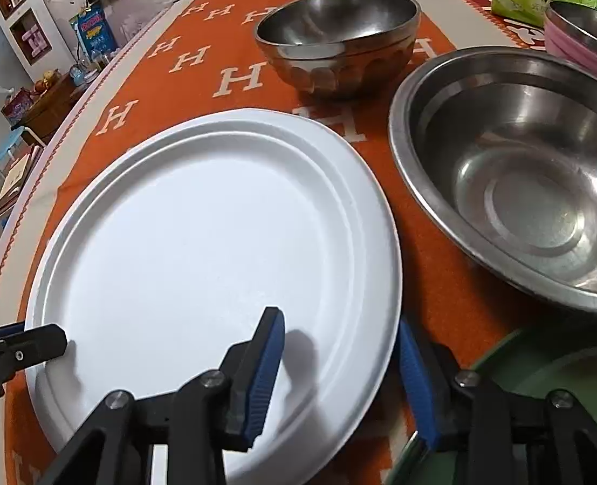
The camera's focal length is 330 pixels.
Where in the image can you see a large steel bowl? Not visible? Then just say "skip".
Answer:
[542, 186]
